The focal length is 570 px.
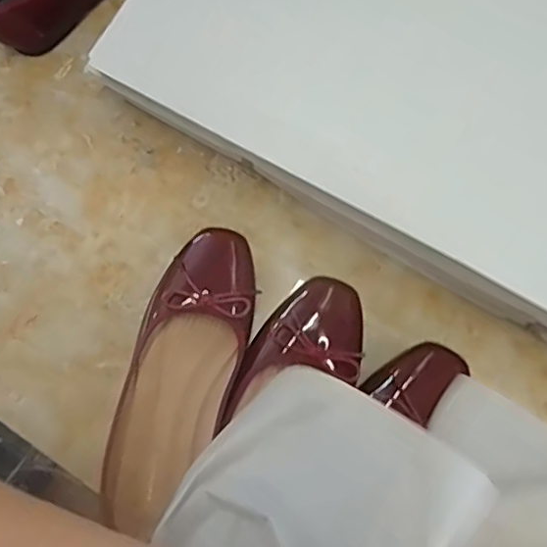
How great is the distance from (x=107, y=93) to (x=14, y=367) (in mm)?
252

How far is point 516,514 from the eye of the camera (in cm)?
29.9

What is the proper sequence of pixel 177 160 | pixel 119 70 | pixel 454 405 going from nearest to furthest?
pixel 454 405, pixel 119 70, pixel 177 160

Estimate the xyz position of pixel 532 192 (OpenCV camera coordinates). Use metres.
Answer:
(0.211, -0.068, 0.471)

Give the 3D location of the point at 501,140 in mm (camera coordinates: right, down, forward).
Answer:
(191, -114, 480)

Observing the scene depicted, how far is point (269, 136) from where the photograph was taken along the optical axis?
0.507 metres

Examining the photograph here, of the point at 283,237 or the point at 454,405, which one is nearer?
the point at 454,405

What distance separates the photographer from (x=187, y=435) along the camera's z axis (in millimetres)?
427

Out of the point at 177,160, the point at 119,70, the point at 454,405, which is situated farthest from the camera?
the point at 177,160

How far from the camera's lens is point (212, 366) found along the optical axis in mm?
440

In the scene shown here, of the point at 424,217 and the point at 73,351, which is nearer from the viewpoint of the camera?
the point at 73,351

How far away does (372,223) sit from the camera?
498mm

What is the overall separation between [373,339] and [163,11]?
0.312 meters

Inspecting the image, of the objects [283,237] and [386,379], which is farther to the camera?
[283,237]

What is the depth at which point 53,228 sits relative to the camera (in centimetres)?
47.4

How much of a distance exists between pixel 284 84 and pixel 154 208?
160 millimetres

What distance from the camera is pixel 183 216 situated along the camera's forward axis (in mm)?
481

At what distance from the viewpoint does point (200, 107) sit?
487 mm

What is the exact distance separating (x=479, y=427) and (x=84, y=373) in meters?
0.293

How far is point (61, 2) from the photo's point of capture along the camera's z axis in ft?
1.610

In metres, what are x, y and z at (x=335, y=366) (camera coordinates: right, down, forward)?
(0.044, 0.065, 0.416)

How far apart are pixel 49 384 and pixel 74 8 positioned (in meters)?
0.341

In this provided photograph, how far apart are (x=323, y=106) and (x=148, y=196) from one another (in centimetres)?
17.6
